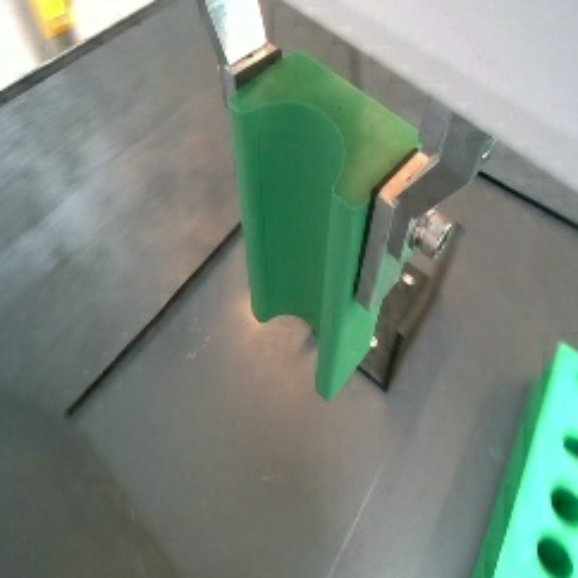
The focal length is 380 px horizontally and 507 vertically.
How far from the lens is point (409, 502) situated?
309 millimetres

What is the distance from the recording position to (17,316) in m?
0.329

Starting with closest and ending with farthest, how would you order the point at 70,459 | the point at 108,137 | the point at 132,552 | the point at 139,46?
the point at 132,552 → the point at 70,459 → the point at 108,137 → the point at 139,46

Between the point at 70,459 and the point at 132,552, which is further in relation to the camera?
the point at 70,459

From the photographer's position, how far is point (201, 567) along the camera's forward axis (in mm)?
289

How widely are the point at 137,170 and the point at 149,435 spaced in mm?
205

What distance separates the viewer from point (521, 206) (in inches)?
18.62

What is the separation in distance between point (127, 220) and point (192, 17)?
205 millimetres

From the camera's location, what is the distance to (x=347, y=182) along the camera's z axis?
12.4 centimetres

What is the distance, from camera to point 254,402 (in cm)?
35.5

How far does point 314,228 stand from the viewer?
0.174 meters

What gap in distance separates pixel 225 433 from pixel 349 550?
13.0cm

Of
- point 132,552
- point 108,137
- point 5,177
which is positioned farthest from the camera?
point 108,137

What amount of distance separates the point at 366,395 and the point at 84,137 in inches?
13.25

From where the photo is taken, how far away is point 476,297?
40.8 centimetres

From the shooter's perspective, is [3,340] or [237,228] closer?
[3,340]

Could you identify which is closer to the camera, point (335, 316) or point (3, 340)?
point (335, 316)

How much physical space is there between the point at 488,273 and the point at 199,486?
0.350 m

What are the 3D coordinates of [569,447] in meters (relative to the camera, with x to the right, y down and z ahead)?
(0.222, 0.094, 0.293)

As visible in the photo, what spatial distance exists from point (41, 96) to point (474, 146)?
399mm

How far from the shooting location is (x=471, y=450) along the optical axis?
0.329m

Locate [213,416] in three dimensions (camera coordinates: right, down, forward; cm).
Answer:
(-7.0, 9.0, 34.9)

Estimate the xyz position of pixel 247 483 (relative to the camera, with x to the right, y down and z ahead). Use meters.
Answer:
(-0.036, 0.126, 0.319)
